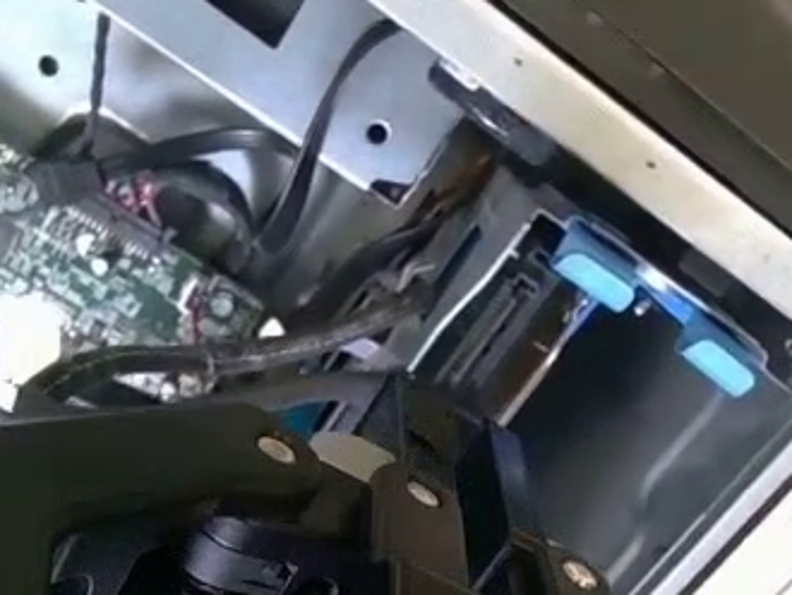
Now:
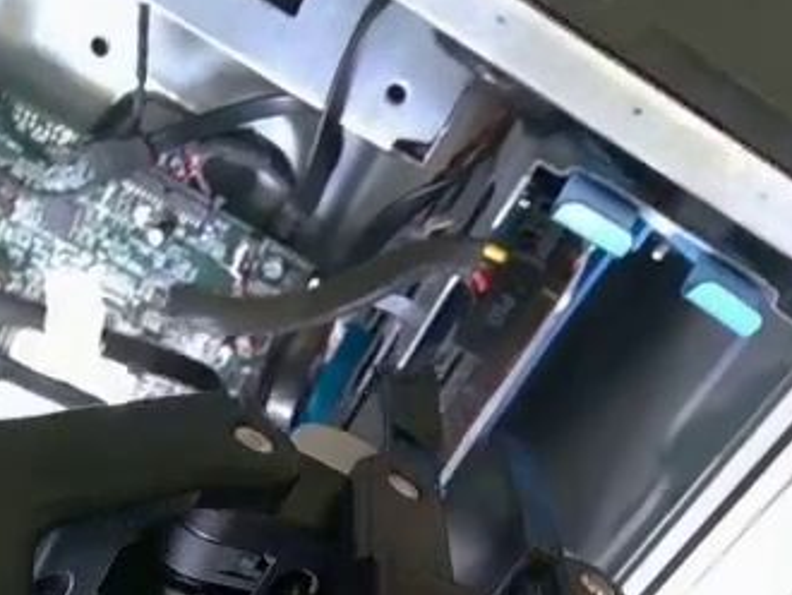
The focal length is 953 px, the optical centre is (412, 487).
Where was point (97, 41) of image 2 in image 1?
[45, 60]
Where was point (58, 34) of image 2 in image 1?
[5, 49]
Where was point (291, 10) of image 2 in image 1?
[272, 42]
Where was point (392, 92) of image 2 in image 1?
[373, 131]
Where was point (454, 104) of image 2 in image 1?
[436, 147]
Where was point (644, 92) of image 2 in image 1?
[657, 146]
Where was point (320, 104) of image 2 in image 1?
[297, 138]
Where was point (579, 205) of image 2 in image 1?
[582, 256]
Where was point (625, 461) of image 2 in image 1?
[592, 516]
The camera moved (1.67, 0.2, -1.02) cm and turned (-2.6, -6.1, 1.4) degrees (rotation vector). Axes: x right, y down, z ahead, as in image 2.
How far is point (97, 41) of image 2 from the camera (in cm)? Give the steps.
Same point in image 1: (45, 60)
Lens distortion: small
Corrected for the turn = (45, 60) rotated by (2.6, 6.1, -1.4) degrees = (140, 31)
Shift in x = 140 - 97 = 43 px
Pixels from centre = 140 - 412 = -272 px
Depth = (focal length × move right - pixels from centre × move ahead) / shift = (953 × 1.67 - (-272) × (-1.02)) / 43 = (1591.51 - 277.44) / 43 = 1314.07 / 43 = 30.6 cm
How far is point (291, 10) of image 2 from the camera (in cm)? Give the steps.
Same point in image 1: (272, 42)
Lens distortion: small
Corrected for the turn = (272, 42) rotated by (2.6, 6.1, -1.4) degrees = (361, -4)
Shift in x = 361 - 291 = 70 px
Pixels from centre = 361 - 412 = -51 px
Depth = (focal length × move right - pixels from centre × move ahead) / shift = (953 × 1.67 - (-51) × (-1.02)) / 70 = (1591.51 - 52.02) / 70 = 1539.49 / 70 = 22.0 cm
